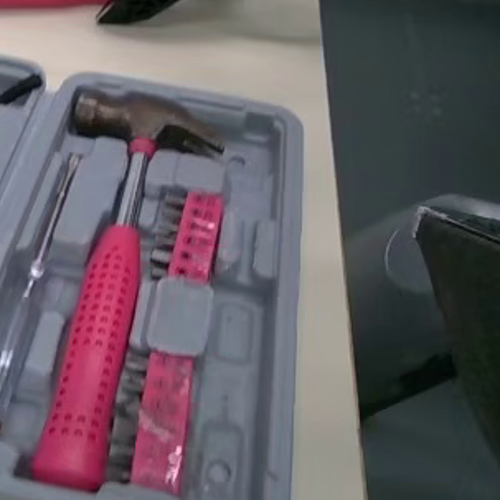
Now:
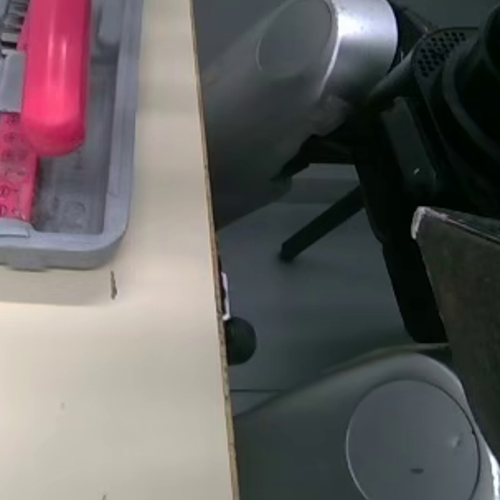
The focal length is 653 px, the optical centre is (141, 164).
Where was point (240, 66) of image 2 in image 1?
[363, 262]
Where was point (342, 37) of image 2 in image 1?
hidden
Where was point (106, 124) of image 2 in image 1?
[256, 370]
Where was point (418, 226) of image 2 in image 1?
on the gripper
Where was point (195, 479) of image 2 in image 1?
out of view
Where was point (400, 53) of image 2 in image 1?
out of view
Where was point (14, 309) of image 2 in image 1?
out of view
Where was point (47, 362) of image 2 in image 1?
out of view
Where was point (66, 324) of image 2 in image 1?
out of view
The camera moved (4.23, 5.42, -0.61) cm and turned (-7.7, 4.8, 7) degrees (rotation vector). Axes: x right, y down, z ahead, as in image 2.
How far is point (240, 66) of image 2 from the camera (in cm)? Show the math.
In image 1: (363, 262)
Lens distortion: small
Without the rotation = (363, 262) rotated by (7.7, -4.8, -7) degrees = (307, 149)
Disparity in y = 149 - 66 = 83 px
Pixels from centre = 149 - 164 = -15 px
Depth = (focal length * move down - pixels from centre * move ahead) / disparity = (653 * 5.42 - (-15) * (-0.61)) / 83 = (3539.26 - 9.15) / 83 = 3530.11 / 83 = 42.5 cm
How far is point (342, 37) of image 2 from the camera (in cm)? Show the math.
In image 1: hidden, so can't triangulate
Depth by eye ≈ 35.5 cm
